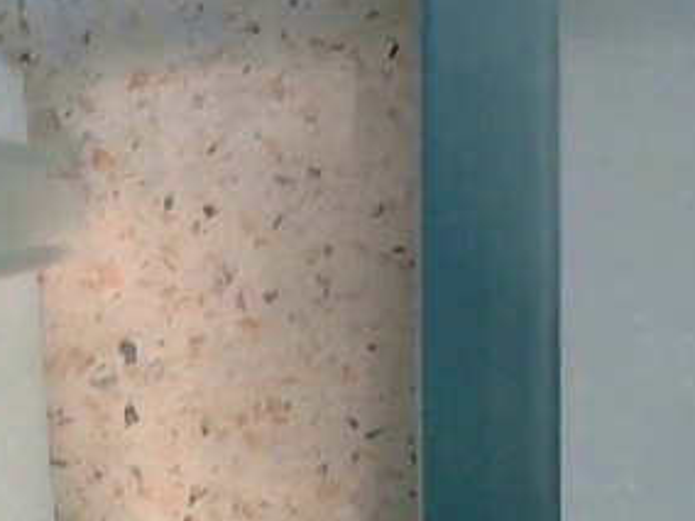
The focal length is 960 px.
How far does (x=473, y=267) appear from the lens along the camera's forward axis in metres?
0.064

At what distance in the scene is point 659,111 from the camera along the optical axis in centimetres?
17.4

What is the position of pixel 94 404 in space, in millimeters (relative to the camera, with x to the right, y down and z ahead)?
(-45, 26, 182)

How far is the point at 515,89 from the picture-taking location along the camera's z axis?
0.063 meters

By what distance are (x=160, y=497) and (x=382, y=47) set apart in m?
0.093

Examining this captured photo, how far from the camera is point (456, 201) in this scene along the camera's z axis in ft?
0.210

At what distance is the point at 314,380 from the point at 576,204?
0.059 meters

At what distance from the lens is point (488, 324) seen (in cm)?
6.4

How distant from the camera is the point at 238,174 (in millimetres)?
180

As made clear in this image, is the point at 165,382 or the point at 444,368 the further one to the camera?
the point at 165,382

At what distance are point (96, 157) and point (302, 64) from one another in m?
0.041

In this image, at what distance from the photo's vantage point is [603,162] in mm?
175

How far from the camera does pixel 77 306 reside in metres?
0.181

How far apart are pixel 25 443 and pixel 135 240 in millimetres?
39

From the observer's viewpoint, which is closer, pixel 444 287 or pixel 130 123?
pixel 444 287

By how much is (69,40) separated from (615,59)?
0.100 meters

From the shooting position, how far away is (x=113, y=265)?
180 millimetres

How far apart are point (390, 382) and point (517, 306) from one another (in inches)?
4.59

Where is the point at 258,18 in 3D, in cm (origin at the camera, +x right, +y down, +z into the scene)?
(-1.6, -4.5, 17.8)

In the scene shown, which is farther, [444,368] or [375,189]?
[375,189]

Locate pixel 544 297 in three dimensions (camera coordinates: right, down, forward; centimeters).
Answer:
(1.3, 0.2, 6.4)
